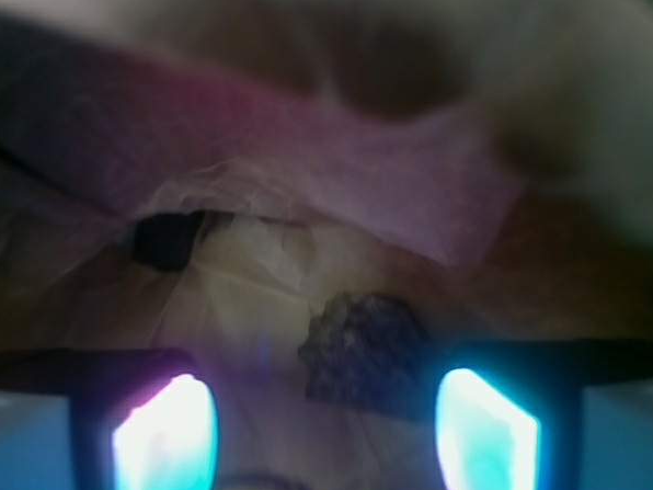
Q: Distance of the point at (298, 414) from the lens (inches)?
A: The point at (298, 414) lies at roughly 4.1in from the camera.
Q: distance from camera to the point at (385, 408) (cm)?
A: From the lens, the point at (385, 408) is about 10.5cm away.
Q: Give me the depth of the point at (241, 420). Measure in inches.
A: The point at (241, 420) is at a depth of 4.0in.
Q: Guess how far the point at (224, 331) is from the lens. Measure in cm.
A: The point at (224, 331) sits 10.9cm from the camera.
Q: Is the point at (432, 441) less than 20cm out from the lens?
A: yes
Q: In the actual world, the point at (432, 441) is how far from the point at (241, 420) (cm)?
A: As the crow flies, the point at (432, 441) to the point at (241, 420) is 5.6cm.
